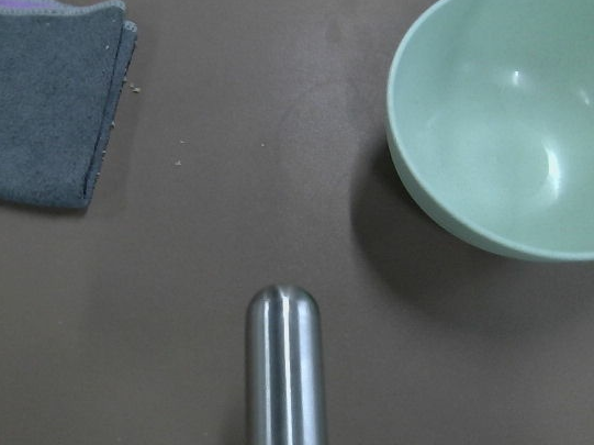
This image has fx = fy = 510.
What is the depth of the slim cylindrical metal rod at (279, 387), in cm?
12.9
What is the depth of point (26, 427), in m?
0.249
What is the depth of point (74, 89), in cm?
29.4
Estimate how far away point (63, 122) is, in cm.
28.8
